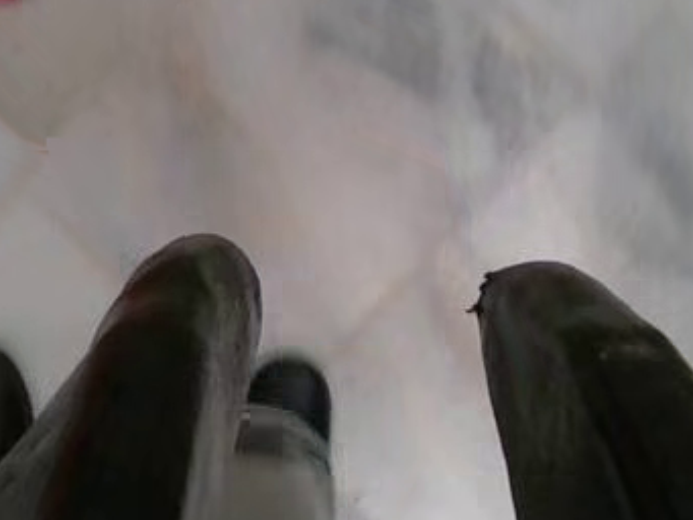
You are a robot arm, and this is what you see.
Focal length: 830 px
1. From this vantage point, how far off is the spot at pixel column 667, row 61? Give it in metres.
About 0.635 m.
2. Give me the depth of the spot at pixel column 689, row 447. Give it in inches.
Roughly 2.5 in.
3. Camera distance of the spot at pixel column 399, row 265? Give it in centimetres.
Maybe 62.6 cm.
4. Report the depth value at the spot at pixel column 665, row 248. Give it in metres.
About 0.635 m.
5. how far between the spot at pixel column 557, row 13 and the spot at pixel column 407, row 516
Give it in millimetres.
It comes to 405 mm.
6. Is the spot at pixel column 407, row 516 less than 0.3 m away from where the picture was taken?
nope
